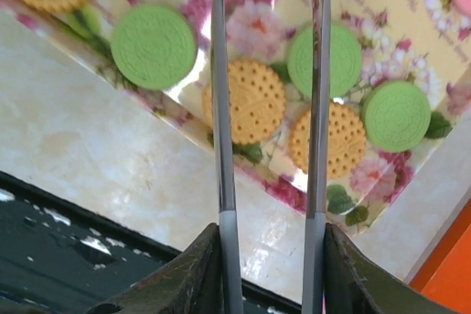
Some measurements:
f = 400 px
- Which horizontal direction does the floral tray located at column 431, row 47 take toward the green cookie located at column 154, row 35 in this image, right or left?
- left
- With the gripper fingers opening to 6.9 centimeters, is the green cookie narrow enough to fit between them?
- yes
